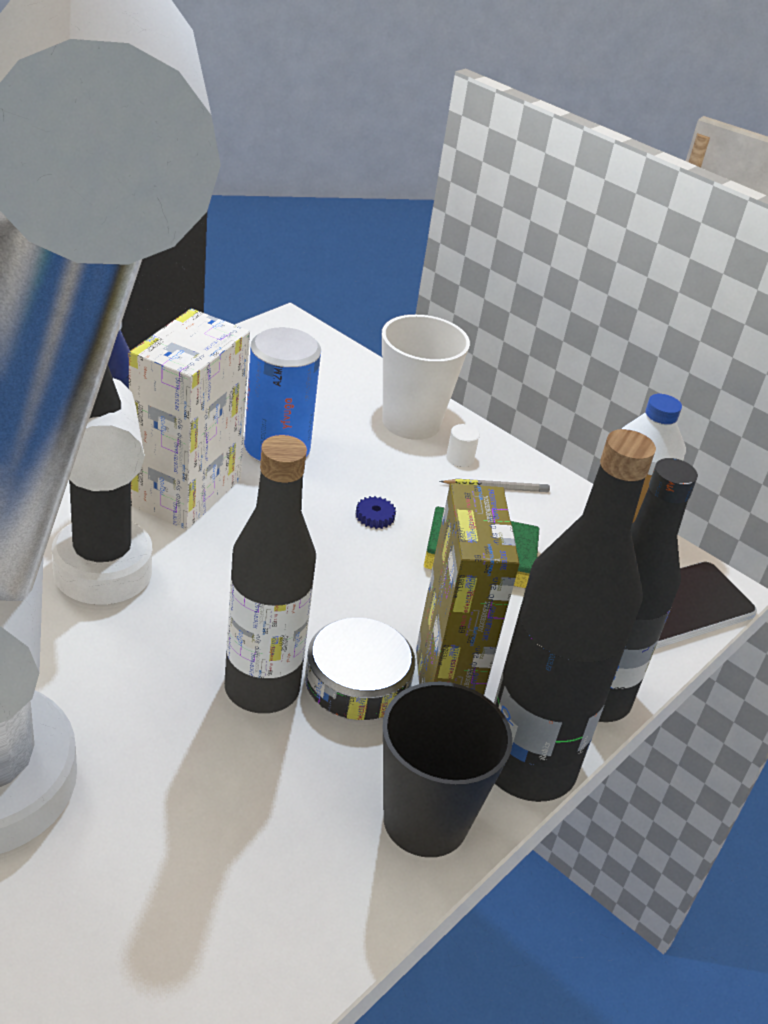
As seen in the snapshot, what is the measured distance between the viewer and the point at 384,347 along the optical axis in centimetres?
115.9

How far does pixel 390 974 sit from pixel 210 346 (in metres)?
0.518

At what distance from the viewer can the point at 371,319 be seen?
127.45 inches

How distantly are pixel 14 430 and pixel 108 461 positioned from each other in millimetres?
286

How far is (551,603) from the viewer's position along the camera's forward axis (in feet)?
2.486

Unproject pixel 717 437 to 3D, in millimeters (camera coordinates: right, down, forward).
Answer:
(393, -88, 1380)

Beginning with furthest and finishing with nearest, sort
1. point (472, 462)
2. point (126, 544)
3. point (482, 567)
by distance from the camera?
point (472, 462) > point (126, 544) > point (482, 567)

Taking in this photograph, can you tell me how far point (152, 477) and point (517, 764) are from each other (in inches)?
16.27

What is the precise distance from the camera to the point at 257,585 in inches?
32.18

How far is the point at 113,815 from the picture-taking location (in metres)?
0.812

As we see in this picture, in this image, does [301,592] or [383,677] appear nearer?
[301,592]

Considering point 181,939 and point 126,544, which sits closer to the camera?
point 181,939

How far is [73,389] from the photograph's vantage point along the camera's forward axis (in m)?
0.595

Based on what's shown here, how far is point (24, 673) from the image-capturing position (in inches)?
26.96

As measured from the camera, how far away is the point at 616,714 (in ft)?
3.065

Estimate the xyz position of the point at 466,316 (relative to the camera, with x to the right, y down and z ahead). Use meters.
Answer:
(0.111, -0.262, 1.571)

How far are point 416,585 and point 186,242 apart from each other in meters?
0.637
